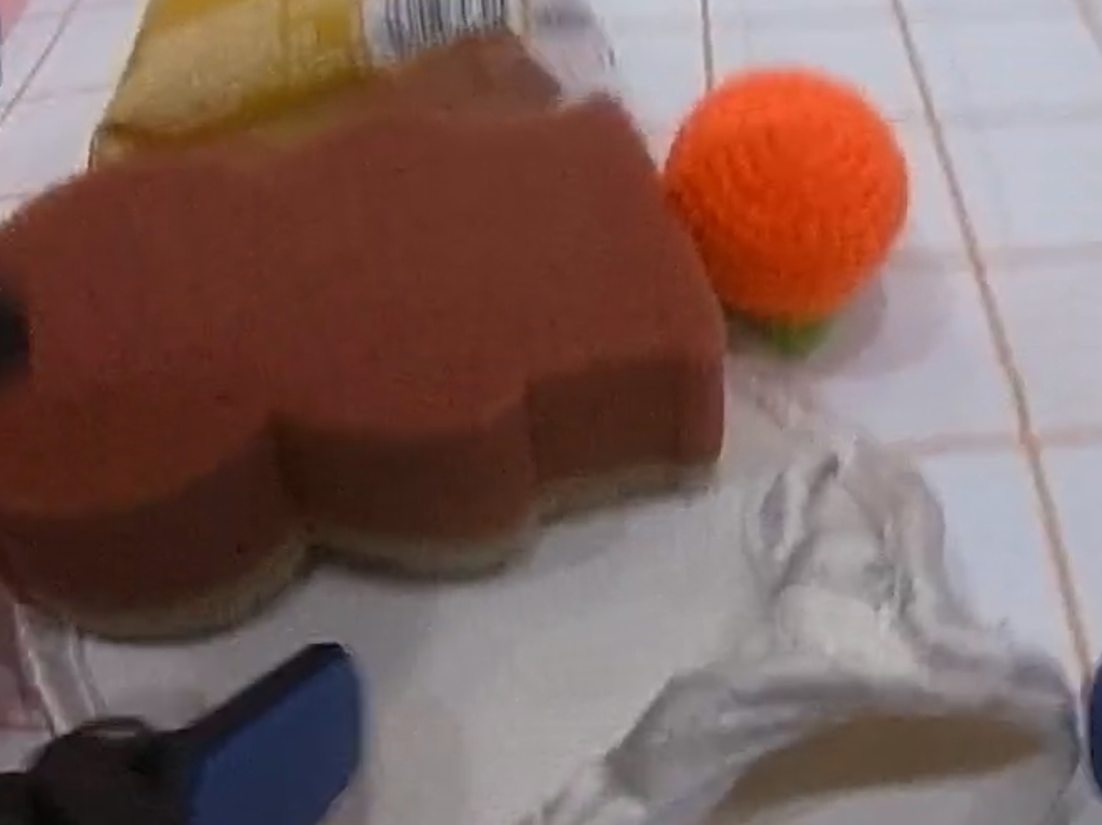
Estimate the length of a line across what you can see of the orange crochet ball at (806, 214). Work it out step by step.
Actual span ≈ 4.3 cm
Edge pixels: (736, 74), (851, 303)
Span in pixels = √((851 - 736)² + (303 - 74)²) = 256 px
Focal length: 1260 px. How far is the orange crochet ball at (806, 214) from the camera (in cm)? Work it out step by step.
Distance from the camera = focal length × actual span / span in pixels = 1260 × 4.3 / 256 = 21.2 cm
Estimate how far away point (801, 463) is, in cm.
16.0
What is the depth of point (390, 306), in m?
0.145
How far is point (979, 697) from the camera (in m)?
0.133
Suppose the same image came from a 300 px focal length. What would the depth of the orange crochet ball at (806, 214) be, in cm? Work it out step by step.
Distance from the camera = focal length × actual span / span in pixels = 300 × 4.3 / 256 = 5.0 cm
